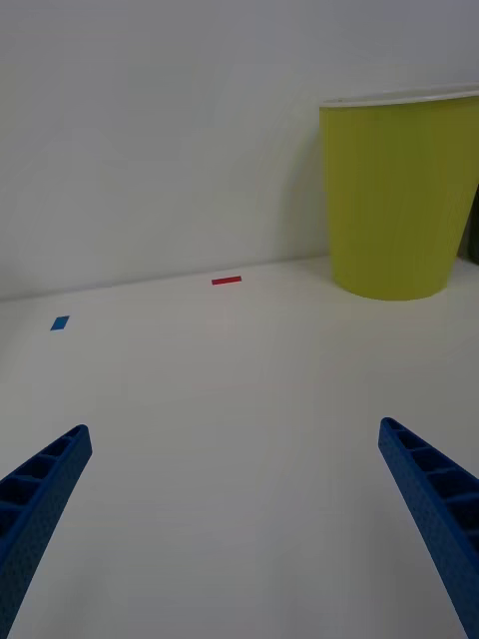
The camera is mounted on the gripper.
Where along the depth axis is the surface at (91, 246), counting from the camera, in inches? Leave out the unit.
23.7
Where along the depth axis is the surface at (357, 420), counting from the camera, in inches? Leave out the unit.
13.4
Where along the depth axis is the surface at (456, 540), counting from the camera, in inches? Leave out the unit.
3.8
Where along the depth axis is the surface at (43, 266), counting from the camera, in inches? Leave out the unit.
24.0
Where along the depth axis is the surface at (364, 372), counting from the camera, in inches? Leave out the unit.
15.4
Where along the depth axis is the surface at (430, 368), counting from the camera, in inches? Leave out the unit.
15.2
